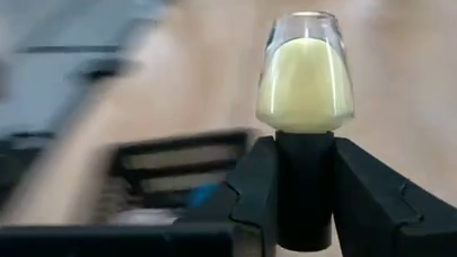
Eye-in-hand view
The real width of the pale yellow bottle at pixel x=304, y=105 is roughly 2 cm.
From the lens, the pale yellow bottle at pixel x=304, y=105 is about 9 cm away.
